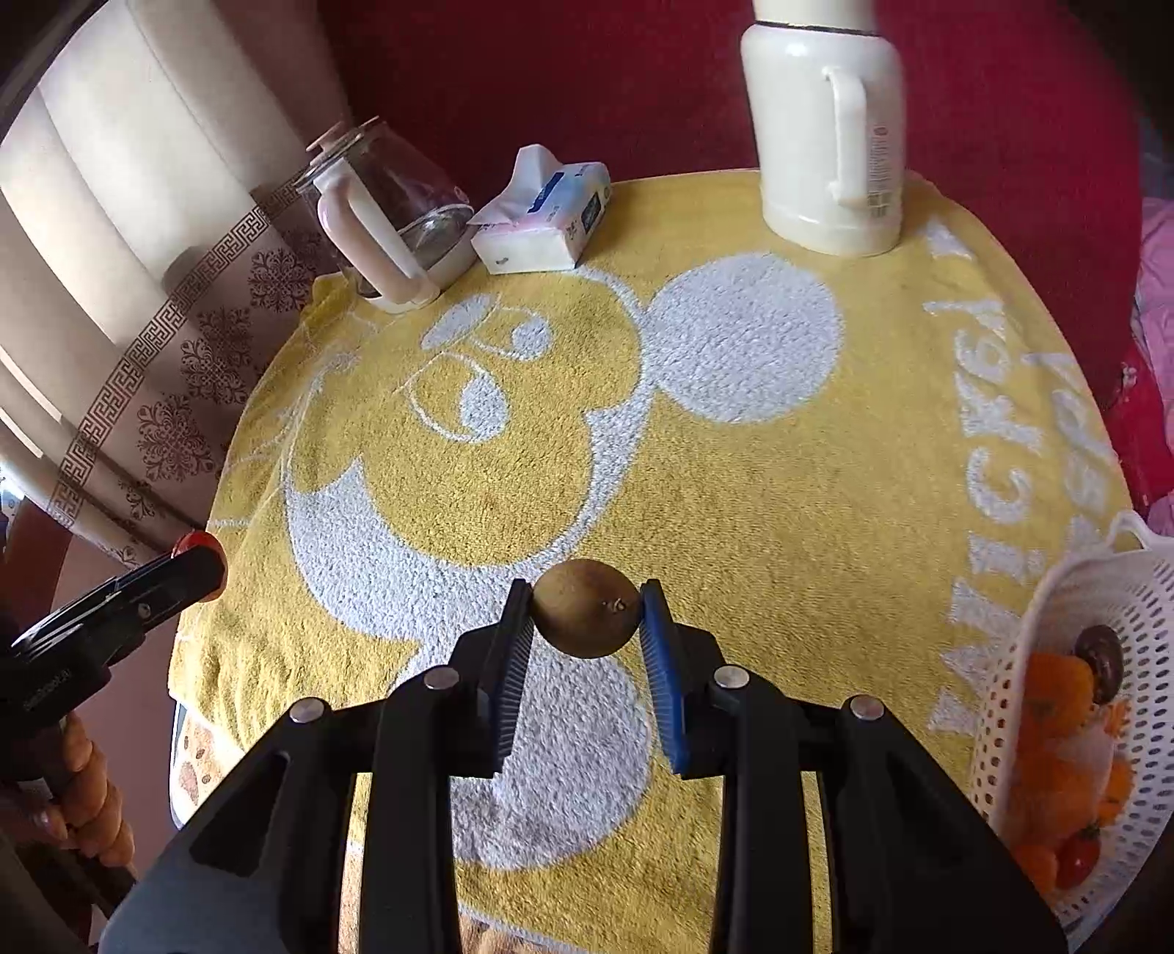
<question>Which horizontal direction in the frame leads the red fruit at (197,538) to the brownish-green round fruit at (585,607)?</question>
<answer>right</answer>
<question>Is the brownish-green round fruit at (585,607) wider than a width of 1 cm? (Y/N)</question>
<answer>Y</answer>
